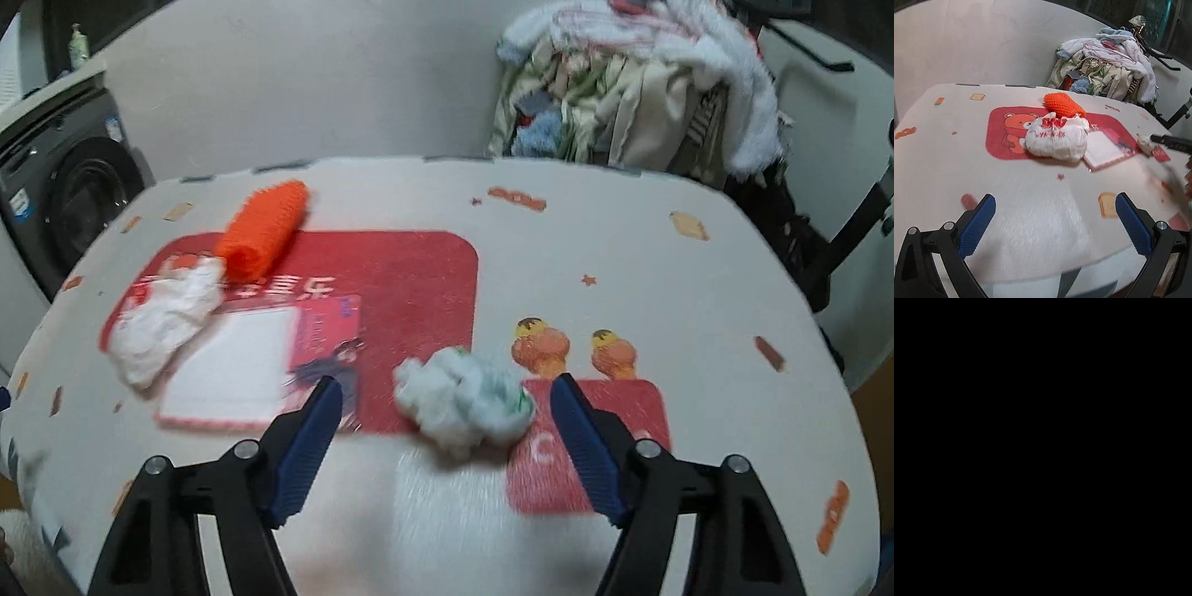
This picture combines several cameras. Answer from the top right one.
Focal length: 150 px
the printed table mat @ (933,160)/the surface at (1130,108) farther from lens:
the surface at (1130,108)
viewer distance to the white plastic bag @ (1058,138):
244 millimeters
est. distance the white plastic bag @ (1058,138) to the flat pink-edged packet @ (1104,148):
120 millimeters
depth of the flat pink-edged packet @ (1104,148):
300 millimeters
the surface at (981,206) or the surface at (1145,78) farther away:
the surface at (1145,78)
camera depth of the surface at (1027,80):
1121 millimeters
